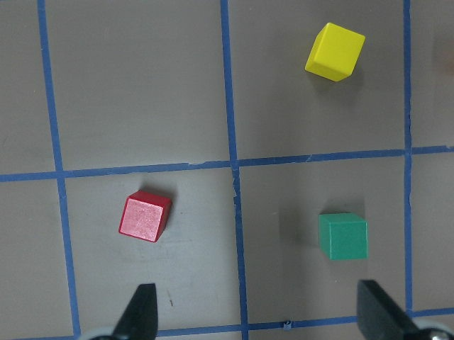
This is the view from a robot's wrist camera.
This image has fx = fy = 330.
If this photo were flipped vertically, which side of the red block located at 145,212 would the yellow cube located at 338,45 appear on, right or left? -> Right.
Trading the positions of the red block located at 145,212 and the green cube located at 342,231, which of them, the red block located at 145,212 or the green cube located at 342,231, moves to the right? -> The red block.
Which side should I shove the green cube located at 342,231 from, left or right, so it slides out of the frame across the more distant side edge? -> Right.
